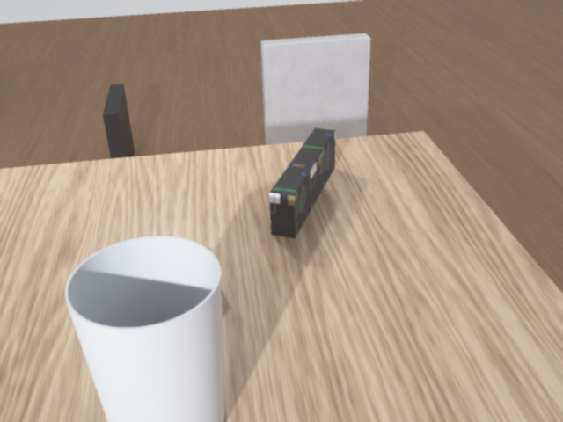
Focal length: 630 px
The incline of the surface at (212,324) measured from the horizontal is 87 degrees.
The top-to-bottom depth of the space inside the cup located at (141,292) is 105 millimetres.
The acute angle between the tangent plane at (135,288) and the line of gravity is 3 degrees.
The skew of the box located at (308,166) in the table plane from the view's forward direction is 19 degrees.
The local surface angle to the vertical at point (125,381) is 3 degrees.
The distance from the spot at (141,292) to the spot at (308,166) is 243 millimetres.
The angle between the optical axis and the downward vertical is 59 degrees.
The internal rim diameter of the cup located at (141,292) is 77 millimetres.
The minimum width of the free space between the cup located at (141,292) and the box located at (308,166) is 176 millimetres.
